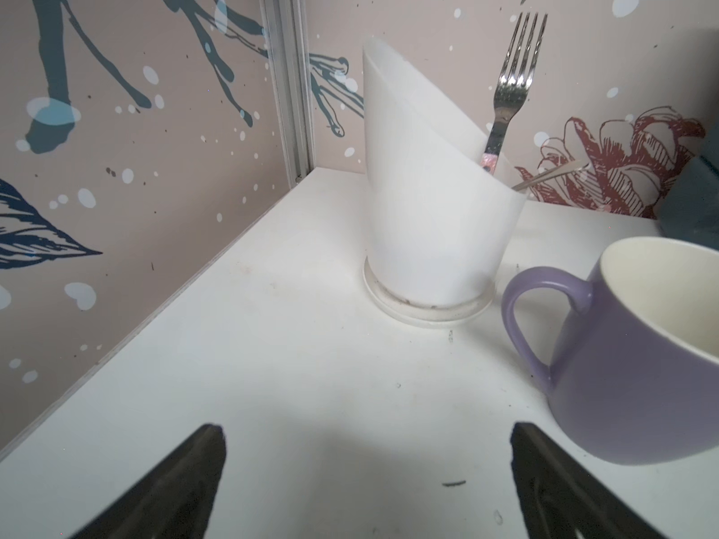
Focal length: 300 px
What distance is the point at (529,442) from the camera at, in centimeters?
8.5
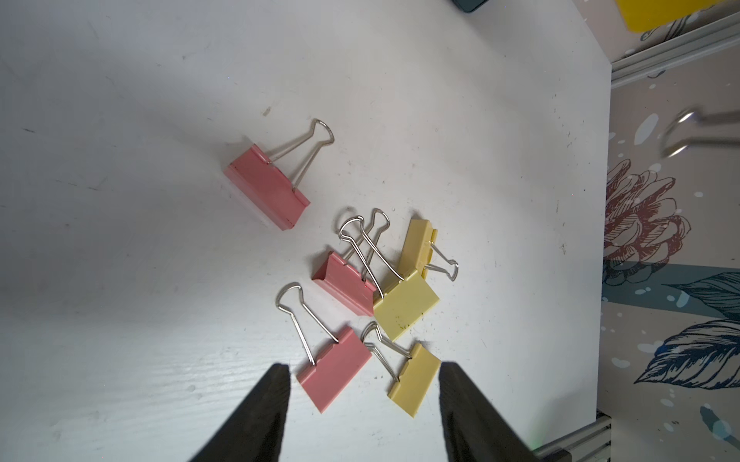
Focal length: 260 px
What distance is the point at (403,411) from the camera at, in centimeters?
24.0
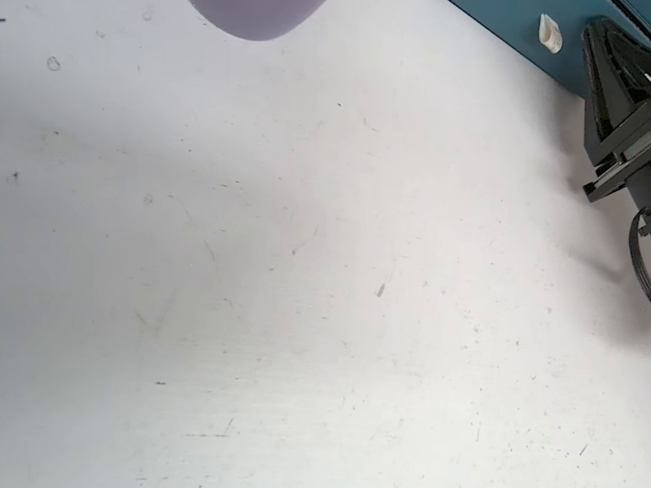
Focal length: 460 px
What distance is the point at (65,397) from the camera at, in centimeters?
20.1
